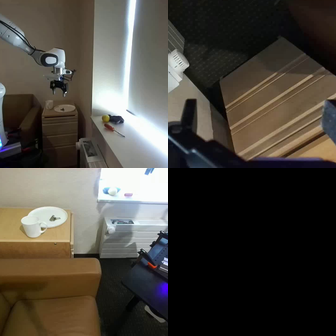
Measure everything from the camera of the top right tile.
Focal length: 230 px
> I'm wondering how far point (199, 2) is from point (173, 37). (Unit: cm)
My estimate is 32.0 centimetres.
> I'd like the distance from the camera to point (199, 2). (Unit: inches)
43.3 inches.
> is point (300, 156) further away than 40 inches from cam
No.
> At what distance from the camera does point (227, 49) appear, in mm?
Point (227, 49) sits about 1233 millimetres away.
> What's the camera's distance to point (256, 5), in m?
Looks like 1.164 metres.
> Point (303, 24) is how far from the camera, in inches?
I'd say 44.6 inches.
